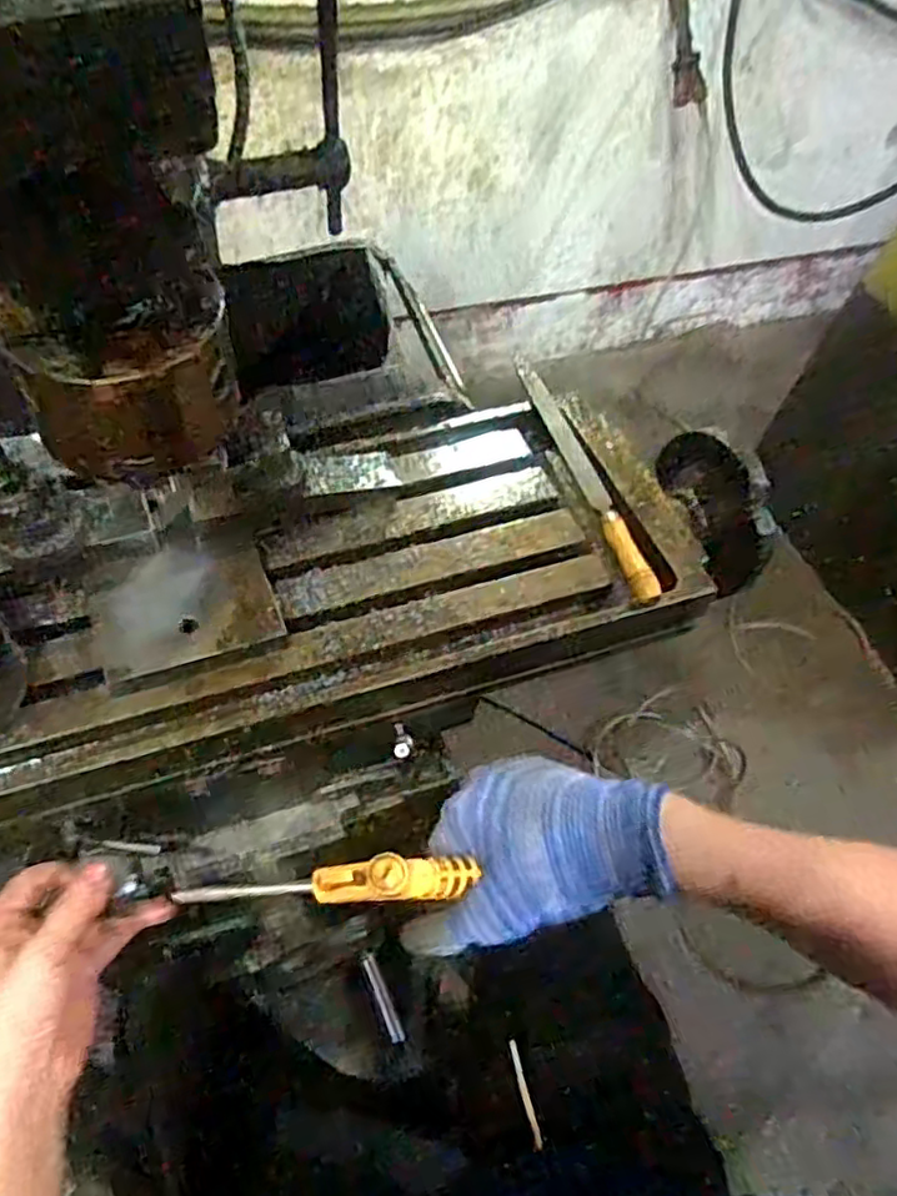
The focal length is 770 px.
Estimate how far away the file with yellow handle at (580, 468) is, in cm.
63.9
